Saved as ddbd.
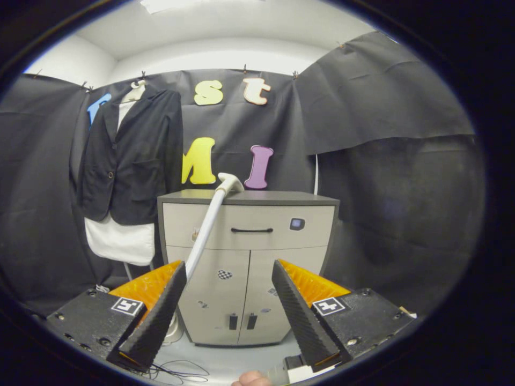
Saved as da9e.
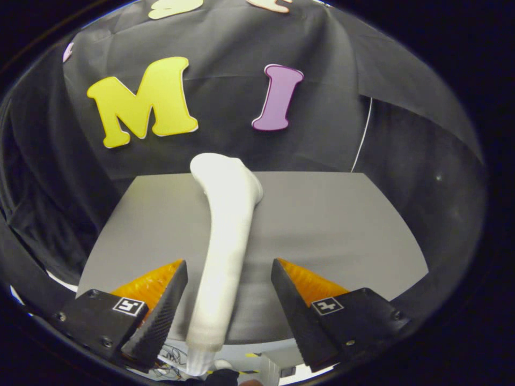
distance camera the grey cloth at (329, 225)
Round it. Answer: Looks like 0.25 meters.
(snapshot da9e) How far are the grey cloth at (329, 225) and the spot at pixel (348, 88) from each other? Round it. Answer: That's roughly 0.61 meters.
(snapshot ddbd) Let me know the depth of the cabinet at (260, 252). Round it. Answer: About 0.50 meters from the camera.
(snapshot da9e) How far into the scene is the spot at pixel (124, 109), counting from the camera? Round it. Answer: The spot at pixel (124, 109) sits about 0.36 meters away.
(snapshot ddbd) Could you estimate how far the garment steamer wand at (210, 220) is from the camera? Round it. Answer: About 0.38 meters from the camera.
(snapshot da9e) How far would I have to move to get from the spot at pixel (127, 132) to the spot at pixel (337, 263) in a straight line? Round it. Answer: Approximately 0.66 meters.
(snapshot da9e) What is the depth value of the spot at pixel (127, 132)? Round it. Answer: The spot at pixel (127, 132) sits about 0.43 meters away.
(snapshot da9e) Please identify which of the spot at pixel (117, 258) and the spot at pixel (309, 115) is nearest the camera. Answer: The closer one is the spot at pixel (117, 258).
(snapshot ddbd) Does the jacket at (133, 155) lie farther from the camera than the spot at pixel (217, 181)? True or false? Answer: false
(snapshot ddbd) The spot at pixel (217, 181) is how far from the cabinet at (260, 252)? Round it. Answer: Straight line: 0.64 meters.
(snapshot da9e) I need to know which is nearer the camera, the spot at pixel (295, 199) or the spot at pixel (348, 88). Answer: The spot at pixel (295, 199) is the nearer one.
